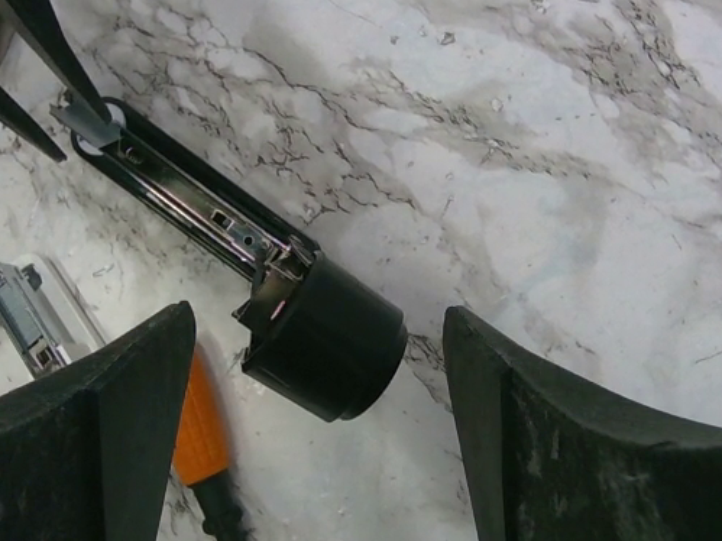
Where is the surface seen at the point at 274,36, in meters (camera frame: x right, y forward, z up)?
(-0.045, 0.284, 0.120)

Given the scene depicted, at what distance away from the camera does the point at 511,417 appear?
92 mm

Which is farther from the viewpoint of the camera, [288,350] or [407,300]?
[407,300]

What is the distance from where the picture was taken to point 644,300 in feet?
0.77

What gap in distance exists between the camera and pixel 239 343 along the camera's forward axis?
0.26m

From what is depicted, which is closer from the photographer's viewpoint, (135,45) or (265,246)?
(265,246)

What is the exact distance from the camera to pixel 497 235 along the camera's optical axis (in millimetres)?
249

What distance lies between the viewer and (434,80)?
0.27 m

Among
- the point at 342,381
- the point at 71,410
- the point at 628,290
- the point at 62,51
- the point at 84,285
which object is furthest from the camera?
the point at 84,285

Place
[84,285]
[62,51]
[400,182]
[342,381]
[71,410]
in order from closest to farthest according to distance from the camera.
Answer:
[71,410] < [342,381] < [62,51] < [400,182] < [84,285]

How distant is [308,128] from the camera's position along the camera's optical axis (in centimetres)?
27.2

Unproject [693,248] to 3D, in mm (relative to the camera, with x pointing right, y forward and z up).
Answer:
(135, 234, 9)

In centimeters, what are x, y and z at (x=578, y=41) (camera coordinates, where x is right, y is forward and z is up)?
(9.8, 25.5, 10.4)

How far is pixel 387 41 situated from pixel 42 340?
21.4 cm

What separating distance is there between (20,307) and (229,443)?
0.382 feet

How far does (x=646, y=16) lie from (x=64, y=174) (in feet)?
0.97

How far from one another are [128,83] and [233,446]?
0.20 m

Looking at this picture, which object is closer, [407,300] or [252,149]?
[407,300]

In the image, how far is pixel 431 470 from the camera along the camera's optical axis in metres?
0.24

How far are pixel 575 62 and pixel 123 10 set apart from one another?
0.787 feet

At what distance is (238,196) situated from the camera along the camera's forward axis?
0.848 ft

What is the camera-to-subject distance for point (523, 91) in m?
0.26

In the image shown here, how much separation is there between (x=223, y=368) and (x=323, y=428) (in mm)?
54
